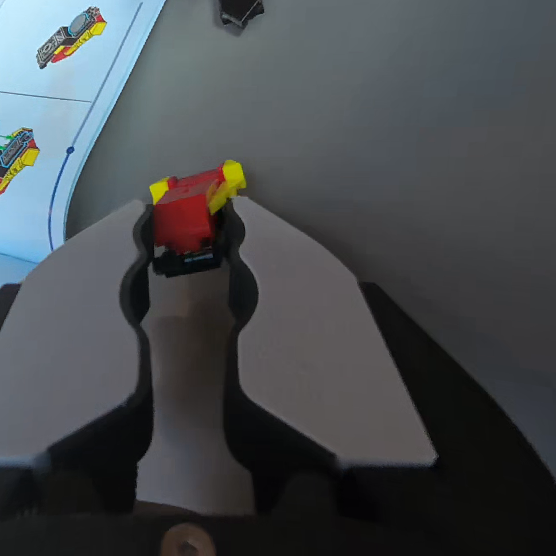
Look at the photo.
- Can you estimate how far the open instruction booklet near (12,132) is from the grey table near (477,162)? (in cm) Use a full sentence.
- The Euclidean distance from the grey table near (477,162) to the open instruction booklet near (12,132) measures 16.1 cm.
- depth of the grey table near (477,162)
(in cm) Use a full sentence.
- From the lens, the grey table near (477,162) is about 14.6 cm away.
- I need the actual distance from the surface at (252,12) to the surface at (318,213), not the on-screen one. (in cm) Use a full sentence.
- The straight-line distance between the surface at (252,12) and the surface at (318,213) is 8.1 cm.
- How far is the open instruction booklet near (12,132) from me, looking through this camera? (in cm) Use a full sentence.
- The estimated depth of the open instruction booklet near (12,132) from the camera is 15.8 cm.
